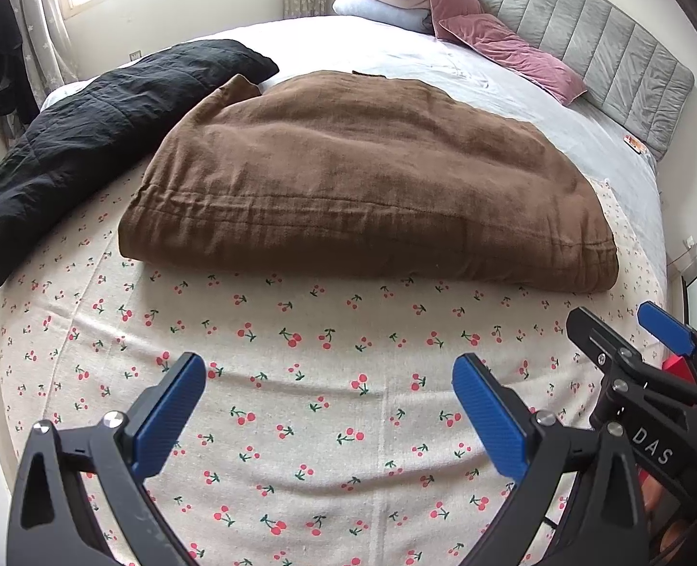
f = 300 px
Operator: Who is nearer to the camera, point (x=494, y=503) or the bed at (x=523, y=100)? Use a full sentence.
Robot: Of point (x=494, y=503) and the bed at (x=523, y=100), nearest the camera position is point (x=494, y=503).
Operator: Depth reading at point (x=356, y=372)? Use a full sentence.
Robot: From the viewpoint of this photo, point (x=356, y=372) is 0.216 m away.
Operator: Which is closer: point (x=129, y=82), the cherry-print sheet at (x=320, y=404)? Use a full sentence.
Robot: For point (x=129, y=82) versus the cherry-print sheet at (x=320, y=404), closer to the camera is the cherry-print sheet at (x=320, y=404).
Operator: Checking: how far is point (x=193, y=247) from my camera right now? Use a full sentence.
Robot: The depth of point (x=193, y=247) is 0.225 m.
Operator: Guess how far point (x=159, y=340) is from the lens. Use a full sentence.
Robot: The camera is separated from point (x=159, y=340) by 0.206 m.
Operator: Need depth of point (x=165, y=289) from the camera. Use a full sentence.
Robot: Point (x=165, y=289) has a depth from the camera of 0.231 m.
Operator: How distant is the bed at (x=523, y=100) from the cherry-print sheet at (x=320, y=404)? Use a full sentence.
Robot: Measured point to point, the cherry-print sheet at (x=320, y=404) and the bed at (x=523, y=100) are 0.962 m apart.
